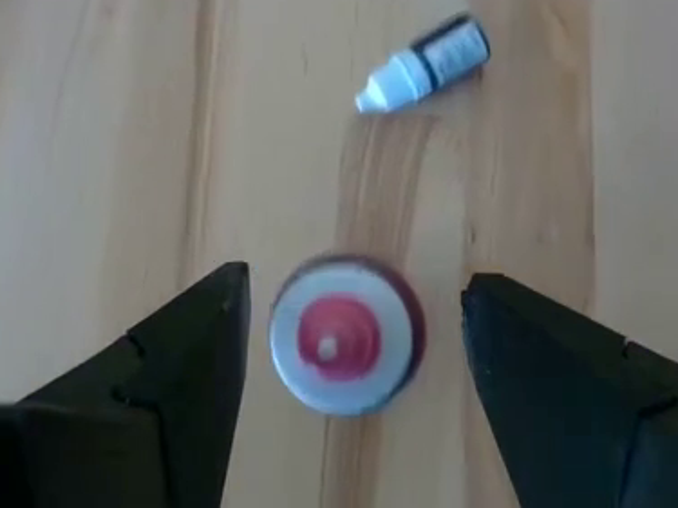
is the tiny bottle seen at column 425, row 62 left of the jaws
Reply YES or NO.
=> NO
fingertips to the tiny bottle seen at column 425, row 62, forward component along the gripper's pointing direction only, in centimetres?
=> About 10.3 cm.
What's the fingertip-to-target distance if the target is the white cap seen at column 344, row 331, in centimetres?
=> 0.9 cm, roughly.
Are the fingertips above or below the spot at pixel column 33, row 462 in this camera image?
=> In the camera image, the fingertips are above the spot at pixel column 33, row 462.
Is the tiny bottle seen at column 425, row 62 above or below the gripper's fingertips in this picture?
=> The tiny bottle seen at column 425, row 62 appears above the gripper's fingertips in the picture.
